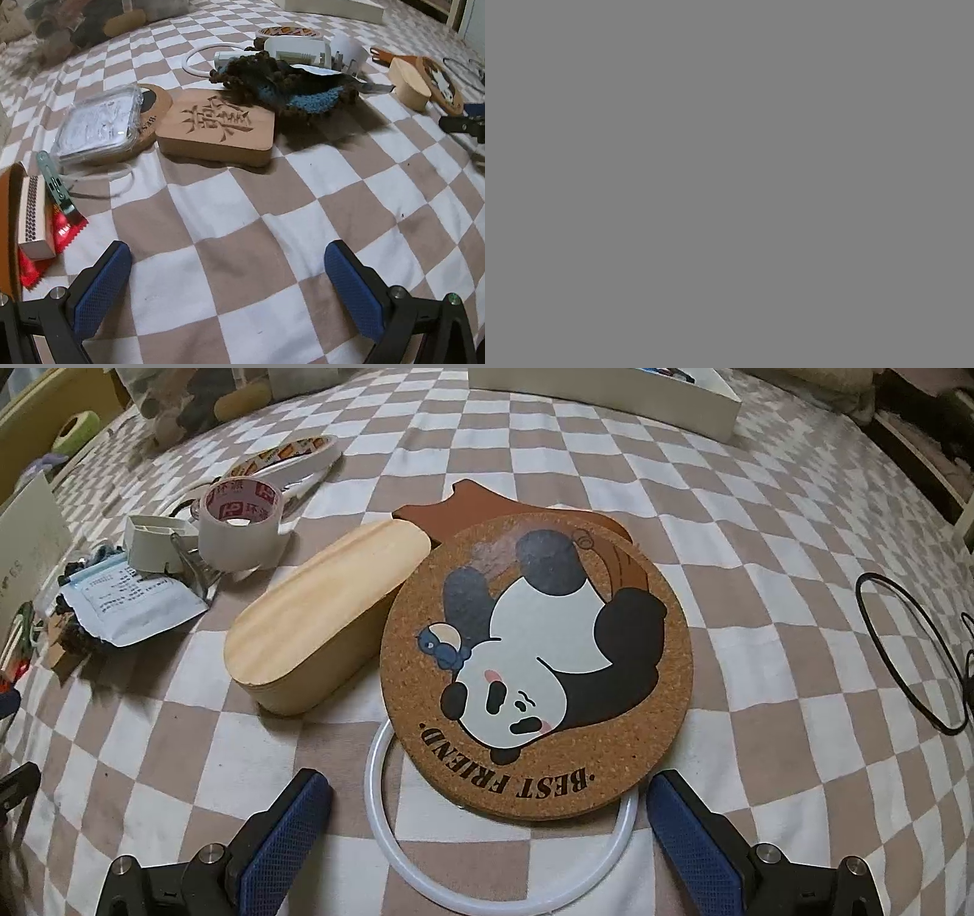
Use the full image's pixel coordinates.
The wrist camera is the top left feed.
Would a 5.4 cm slot accommodate the carved wooden block at (217, 125) widthwise?
(a) No
(b) Yes
(a) No

Kindly provide the distance between the carved wooden block at (217, 125) and the matchbox-like box at (33, 212).
(a) 12.8 cm
(b) 18.1 cm
(a) 12.8 cm

camera to the matchbox-like box at (33, 212) distance pls
(a) 5.1 cm
(b) 10.1 cm
(c) 2.6 cm
(d) 19.9 cm
(b) 10.1 cm

